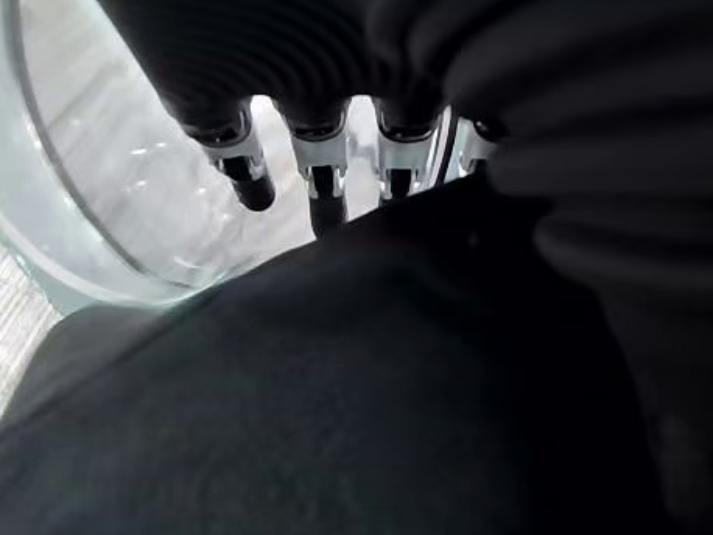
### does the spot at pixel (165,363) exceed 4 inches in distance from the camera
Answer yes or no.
no

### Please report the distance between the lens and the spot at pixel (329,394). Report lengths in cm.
7.9 centimetres, roughly.

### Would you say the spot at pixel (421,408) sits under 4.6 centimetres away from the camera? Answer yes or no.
no

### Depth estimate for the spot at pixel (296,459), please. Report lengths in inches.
That's 2.9 inches.

